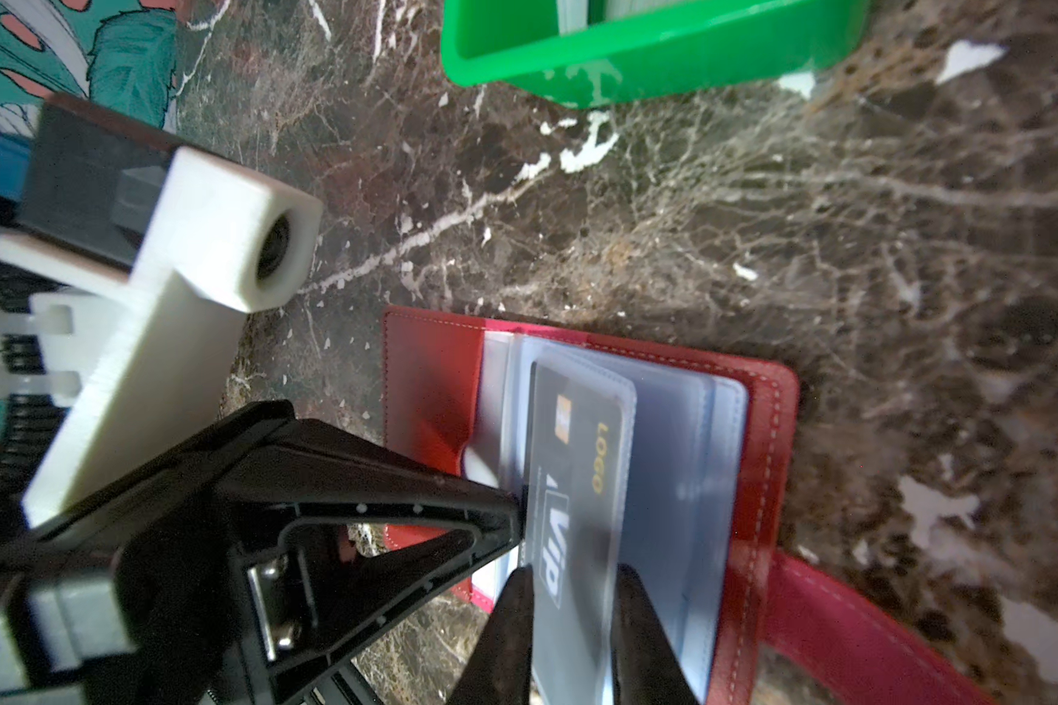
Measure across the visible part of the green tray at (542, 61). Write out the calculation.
True size ≈ 9.2 cm
Opposite edges: (441, 42), (857, 42)
Apparent size = 857 - 441 = 416 px
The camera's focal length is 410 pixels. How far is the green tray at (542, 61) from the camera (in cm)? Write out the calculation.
Depth = focal length × true size / apparent size = 410 × 9.2 / 416 = 9.1 cm
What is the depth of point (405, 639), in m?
0.20
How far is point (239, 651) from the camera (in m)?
0.11
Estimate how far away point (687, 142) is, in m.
0.11
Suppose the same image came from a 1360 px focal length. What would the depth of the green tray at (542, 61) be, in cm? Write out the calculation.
Depth = focal length × true size / apparent size = 1360 × 9.2 / 416 = 30.1 cm
